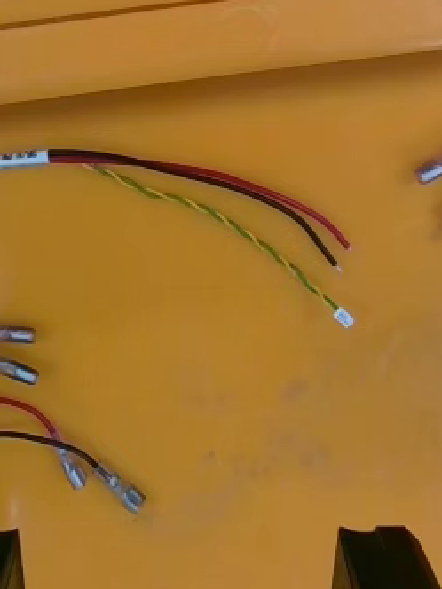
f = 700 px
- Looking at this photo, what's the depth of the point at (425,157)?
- The camera is 21.8 centimeters from the point at (425,157).
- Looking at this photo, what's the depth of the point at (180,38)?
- The camera is 13.9 centimeters from the point at (180,38).
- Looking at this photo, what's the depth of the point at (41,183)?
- The camera is 21.2 centimeters from the point at (41,183).
